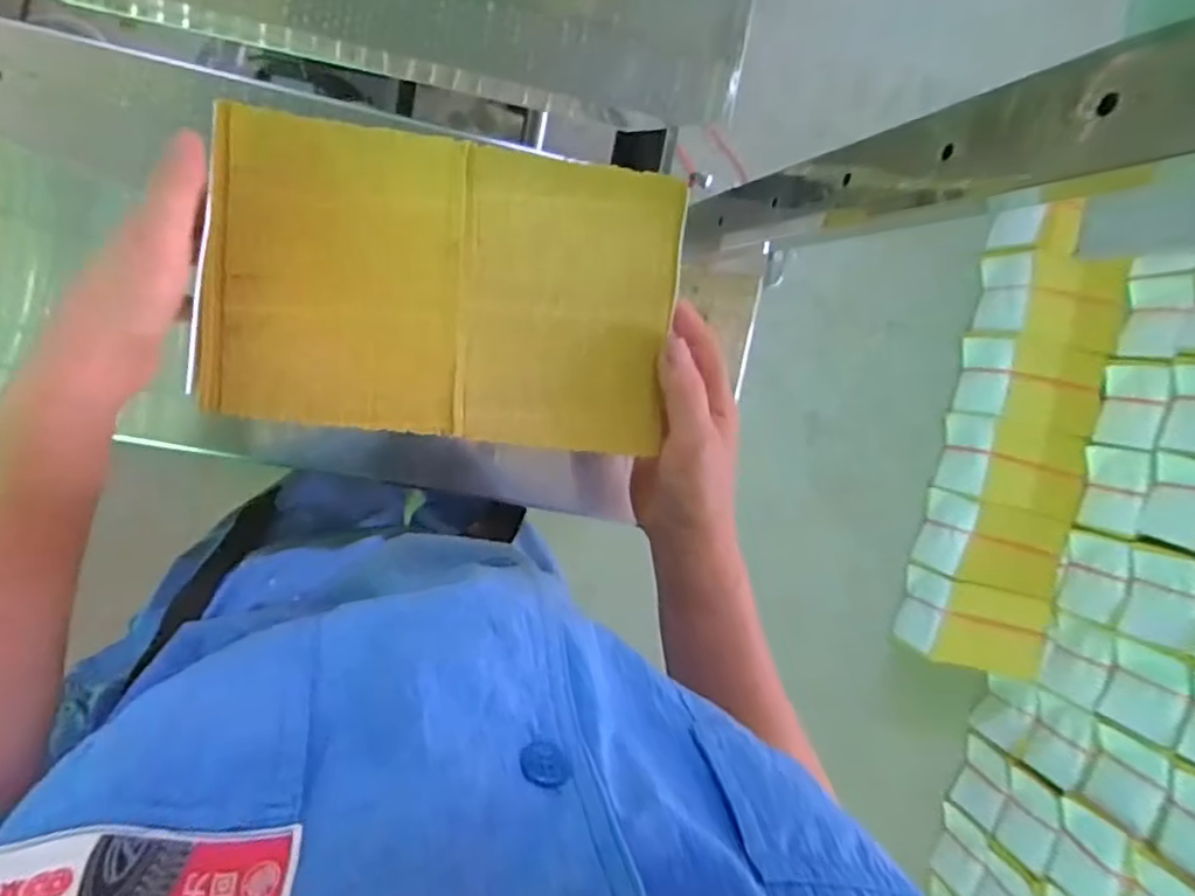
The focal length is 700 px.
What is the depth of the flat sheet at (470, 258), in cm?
38.4
